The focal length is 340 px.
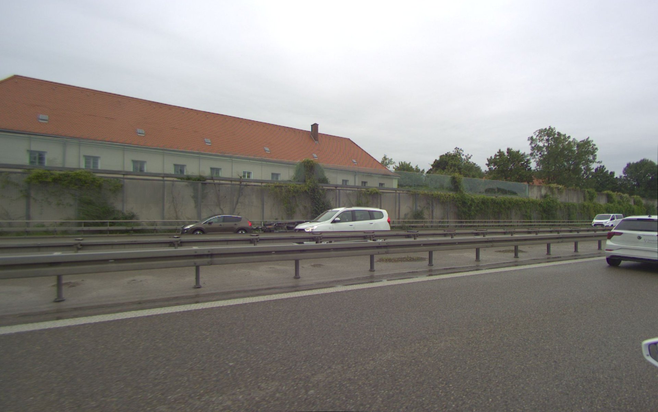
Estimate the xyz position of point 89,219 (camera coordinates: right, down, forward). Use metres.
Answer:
(-15.89, 0.68, 22.13)

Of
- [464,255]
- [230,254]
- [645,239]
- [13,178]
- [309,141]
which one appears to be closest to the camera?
[230,254]

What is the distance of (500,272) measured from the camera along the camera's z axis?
7853mm

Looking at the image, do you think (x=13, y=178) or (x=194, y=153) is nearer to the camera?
(x=13, y=178)

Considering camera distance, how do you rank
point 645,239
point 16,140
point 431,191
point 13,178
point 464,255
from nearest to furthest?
point 645,239, point 464,255, point 13,178, point 16,140, point 431,191

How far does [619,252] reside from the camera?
785 cm

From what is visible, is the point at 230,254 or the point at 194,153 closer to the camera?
the point at 230,254

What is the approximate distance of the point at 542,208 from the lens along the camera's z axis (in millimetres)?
50342

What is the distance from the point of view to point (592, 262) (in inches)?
380

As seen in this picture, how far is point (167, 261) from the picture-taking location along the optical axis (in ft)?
18.3

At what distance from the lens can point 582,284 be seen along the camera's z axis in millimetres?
6771

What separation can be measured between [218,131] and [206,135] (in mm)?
1870

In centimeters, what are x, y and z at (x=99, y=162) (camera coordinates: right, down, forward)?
(-1836, -349, 2667)

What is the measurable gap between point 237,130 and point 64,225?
63.9ft

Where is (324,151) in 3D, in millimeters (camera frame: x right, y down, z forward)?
(-964, -6870, 42649)

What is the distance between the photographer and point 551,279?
7.18m

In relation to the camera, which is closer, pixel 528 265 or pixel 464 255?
pixel 528 265

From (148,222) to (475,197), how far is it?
35310mm

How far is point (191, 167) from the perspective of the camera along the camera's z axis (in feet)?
101

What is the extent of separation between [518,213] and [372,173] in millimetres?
21500

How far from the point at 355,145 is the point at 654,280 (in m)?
42.1

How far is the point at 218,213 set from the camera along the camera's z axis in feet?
88.2

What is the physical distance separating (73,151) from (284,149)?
19.4m
